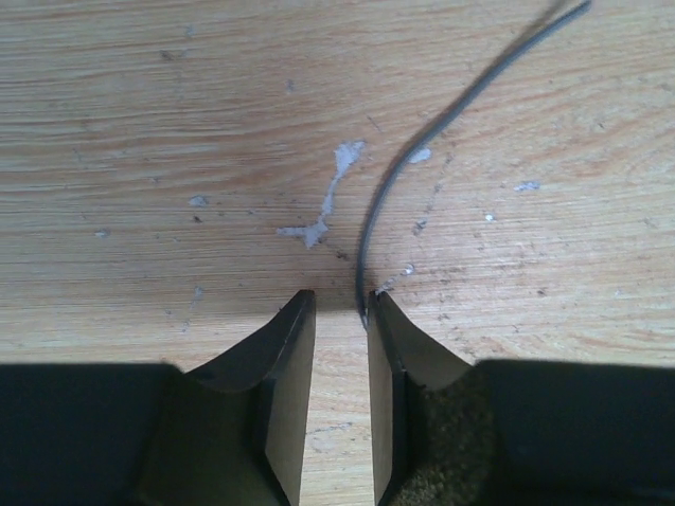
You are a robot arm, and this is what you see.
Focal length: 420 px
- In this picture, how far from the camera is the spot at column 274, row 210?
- 0.141 metres.
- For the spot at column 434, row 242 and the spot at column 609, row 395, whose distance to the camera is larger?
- The spot at column 434, row 242.
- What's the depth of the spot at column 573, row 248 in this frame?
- 0.151 metres.
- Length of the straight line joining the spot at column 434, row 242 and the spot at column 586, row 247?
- 0.057 metres.
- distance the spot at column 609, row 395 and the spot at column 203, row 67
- 0.128 metres.
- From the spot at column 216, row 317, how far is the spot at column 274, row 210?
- 0.048 metres.
